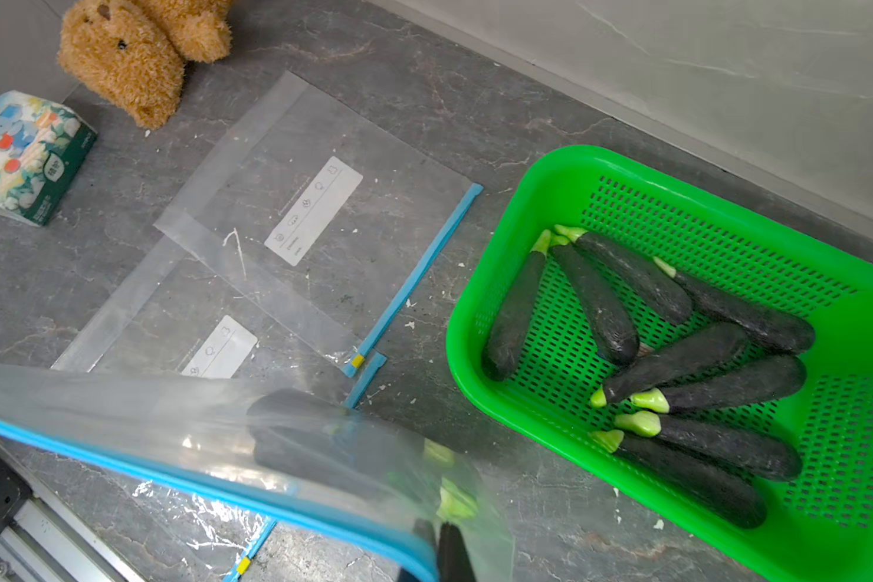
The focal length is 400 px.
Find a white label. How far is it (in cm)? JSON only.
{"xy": [337, 179], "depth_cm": 50.3}
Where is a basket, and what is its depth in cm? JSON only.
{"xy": [829, 545], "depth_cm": 31.8}
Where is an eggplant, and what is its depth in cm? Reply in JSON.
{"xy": [609, 319], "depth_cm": 39.6}
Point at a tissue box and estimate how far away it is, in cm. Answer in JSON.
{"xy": [30, 145], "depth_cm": 47.7}
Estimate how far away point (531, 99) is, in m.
0.519
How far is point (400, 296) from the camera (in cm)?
45.7
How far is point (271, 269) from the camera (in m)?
0.478
